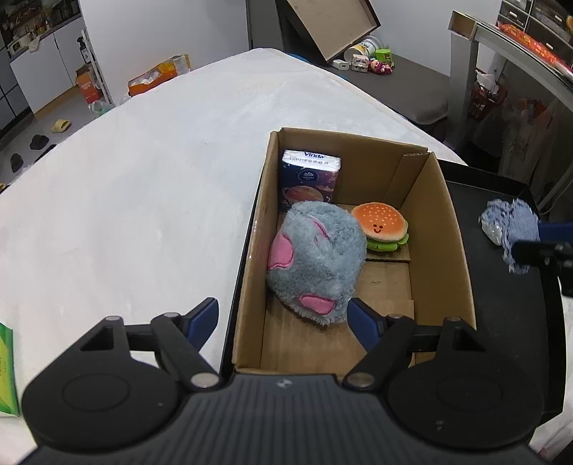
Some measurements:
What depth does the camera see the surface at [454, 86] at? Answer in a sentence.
The camera sees the surface at [454, 86] at a depth of 38.0 cm.
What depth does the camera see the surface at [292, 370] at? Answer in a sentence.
The camera sees the surface at [292, 370] at a depth of 20.9 cm.
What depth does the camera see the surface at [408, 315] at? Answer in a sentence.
The camera sees the surface at [408, 315] at a depth of 22.5 cm.
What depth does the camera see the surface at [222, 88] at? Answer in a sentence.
The camera sees the surface at [222, 88] at a depth of 47.4 cm.
